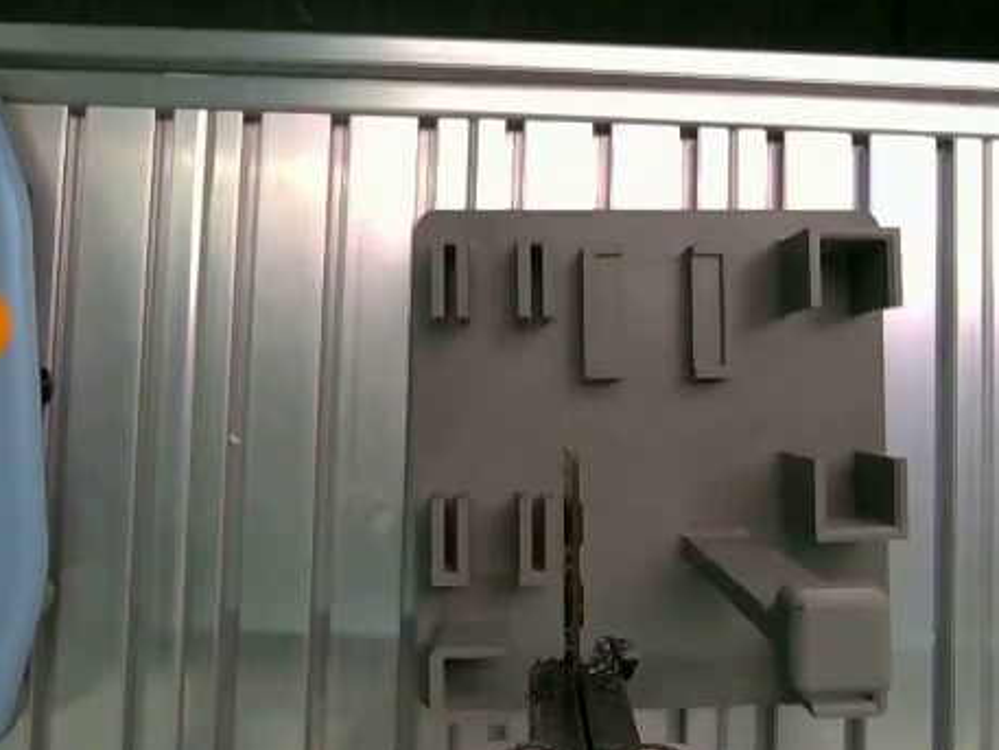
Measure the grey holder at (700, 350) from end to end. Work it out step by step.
True size ≈ 20.4 cm
Opposite edges: (409, 464), (903, 464)
Apparent size = 903 − 409 = 494 px
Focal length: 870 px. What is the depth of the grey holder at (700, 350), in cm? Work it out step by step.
Depth = focal length × true size ÷ apparent size = 870 × 20.4 ÷ 494 = 35.9 cm
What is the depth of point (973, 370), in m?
0.391
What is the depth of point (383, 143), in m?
0.389
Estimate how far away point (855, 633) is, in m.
0.240
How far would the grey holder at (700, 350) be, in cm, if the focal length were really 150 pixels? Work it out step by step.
Depth = focal length × true size ÷ apparent size = 150 × 20.4 ÷ 494 = 6.2 cm
